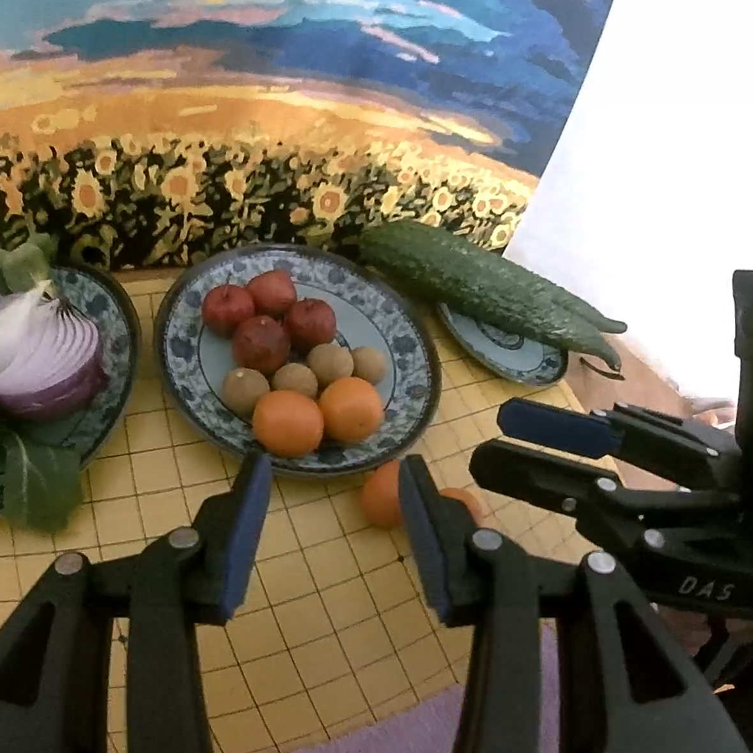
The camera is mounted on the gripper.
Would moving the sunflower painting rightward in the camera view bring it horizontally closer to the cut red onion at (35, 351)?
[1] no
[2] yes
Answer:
[1] no
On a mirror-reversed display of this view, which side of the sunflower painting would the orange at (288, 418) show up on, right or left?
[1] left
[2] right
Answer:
[1] left
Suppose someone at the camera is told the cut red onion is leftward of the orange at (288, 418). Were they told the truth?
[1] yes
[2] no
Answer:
[1] yes
